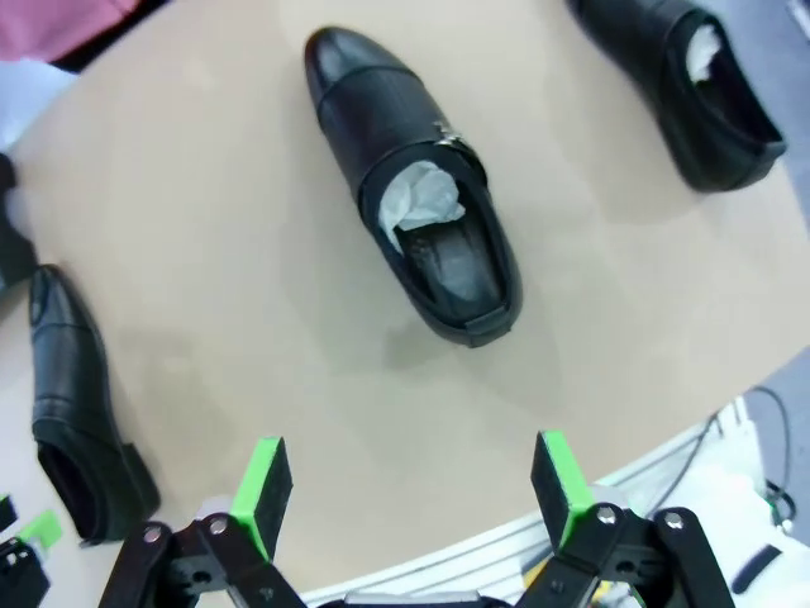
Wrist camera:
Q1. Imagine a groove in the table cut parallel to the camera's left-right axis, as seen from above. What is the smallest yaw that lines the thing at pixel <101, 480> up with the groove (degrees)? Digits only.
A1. 68

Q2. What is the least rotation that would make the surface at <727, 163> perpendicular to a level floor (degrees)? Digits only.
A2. 12

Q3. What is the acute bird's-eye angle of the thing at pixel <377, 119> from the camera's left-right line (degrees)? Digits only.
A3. 61

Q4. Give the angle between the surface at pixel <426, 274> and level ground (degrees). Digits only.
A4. 68

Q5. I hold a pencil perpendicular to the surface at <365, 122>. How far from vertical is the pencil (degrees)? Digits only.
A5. 31

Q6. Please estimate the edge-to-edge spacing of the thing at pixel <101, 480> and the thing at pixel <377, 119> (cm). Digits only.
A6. 27.7

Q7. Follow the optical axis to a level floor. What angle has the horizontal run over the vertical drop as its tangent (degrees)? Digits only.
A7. 5

